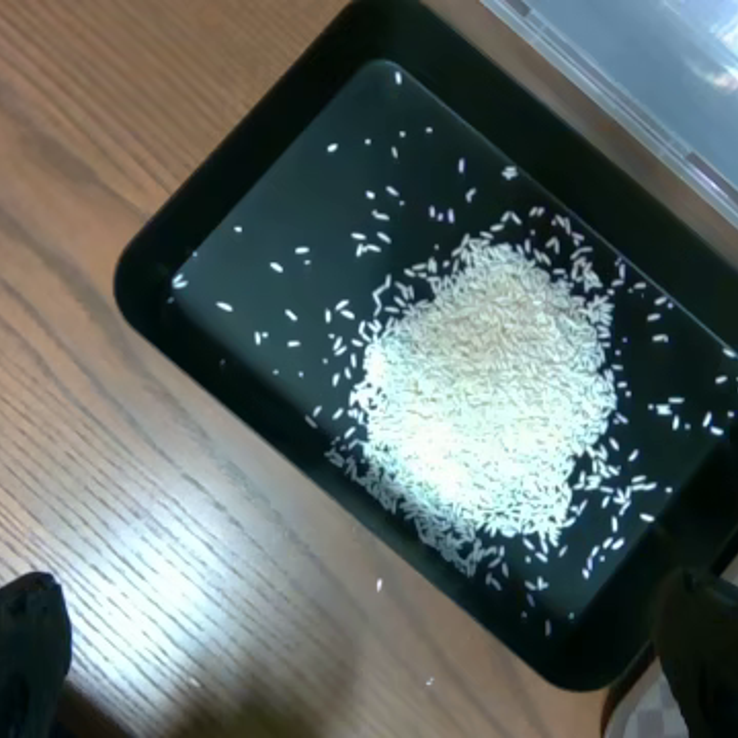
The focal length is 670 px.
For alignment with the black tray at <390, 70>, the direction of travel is right.
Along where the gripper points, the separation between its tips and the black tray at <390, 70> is 28.5 centimetres.
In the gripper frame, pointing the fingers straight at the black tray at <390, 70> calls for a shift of 1.6 centimetres right and 6.1 centimetres up.
